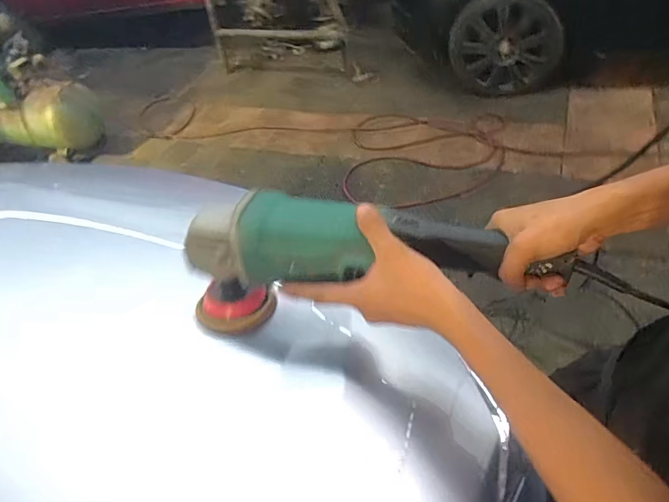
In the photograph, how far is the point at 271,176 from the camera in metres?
2.571

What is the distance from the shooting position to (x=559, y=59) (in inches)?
82.51

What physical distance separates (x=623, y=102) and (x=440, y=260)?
192.2 centimetres

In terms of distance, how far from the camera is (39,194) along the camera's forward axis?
1.096 metres

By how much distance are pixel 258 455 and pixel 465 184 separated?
1.358 m

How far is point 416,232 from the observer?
433 millimetres

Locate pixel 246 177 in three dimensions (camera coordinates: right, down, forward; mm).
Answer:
(-471, -413, 2573)

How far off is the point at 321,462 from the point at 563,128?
171.8 centimetres

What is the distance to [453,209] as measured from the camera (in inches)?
76.06

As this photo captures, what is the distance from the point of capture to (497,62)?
2.177m

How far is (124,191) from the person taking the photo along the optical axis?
107.0cm

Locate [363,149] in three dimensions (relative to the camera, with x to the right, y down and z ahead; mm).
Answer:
(159, -516, 2290)

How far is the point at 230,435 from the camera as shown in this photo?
4.328 ft

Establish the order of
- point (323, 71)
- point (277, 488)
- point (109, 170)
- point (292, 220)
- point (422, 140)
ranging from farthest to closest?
point (323, 71)
point (422, 140)
point (277, 488)
point (109, 170)
point (292, 220)

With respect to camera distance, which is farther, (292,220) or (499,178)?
(499,178)

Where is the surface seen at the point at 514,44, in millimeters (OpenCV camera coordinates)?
(868, -985, 2087)

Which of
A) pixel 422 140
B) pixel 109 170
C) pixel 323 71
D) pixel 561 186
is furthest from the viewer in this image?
pixel 323 71

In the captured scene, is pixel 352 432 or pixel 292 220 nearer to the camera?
pixel 292 220

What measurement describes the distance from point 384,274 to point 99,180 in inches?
34.97

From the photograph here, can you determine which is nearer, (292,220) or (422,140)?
(292,220)

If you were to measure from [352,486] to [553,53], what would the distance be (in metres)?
2.059

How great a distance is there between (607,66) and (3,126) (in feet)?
9.434

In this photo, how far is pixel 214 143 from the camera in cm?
253.9
